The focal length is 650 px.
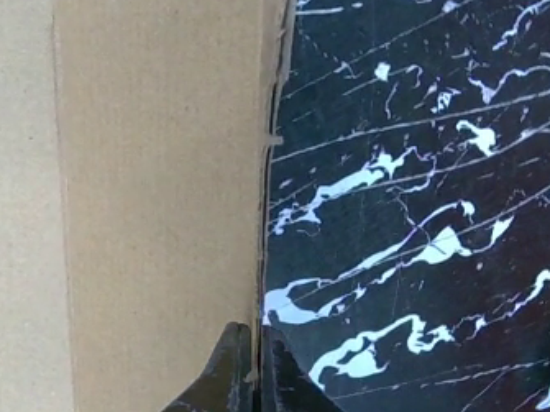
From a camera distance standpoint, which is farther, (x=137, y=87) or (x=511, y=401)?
(x=511, y=401)

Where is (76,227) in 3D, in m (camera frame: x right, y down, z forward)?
(-0.065, 0.007, 0.209)

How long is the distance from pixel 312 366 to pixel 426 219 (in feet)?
0.261

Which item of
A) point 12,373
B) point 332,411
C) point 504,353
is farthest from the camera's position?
point 504,353

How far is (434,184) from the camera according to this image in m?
0.271

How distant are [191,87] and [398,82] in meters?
0.094

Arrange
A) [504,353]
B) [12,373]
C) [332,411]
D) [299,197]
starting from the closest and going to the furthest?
[332,411], [12,373], [299,197], [504,353]

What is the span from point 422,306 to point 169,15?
166mm

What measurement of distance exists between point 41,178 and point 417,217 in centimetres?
15.1

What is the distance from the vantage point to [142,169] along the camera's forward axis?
8.02 inches

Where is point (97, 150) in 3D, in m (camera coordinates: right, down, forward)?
(-0.056, -0.017, 0.202)

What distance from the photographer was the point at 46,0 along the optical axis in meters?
0.194

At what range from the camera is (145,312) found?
8.42 inches

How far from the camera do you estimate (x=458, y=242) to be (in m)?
0.281

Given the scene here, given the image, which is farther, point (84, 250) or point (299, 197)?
point (299, 197)

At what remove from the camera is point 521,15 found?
266 millimetres

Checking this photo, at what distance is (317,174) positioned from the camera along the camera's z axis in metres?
0.254

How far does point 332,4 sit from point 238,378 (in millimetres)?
173

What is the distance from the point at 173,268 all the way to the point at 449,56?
5.45 inches

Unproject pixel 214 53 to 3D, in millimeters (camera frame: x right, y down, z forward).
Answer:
(-18, -45, 197)

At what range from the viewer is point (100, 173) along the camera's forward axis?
8.03 inches

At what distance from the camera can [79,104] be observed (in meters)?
0.200

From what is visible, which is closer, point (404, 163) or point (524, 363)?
point (404, 163)
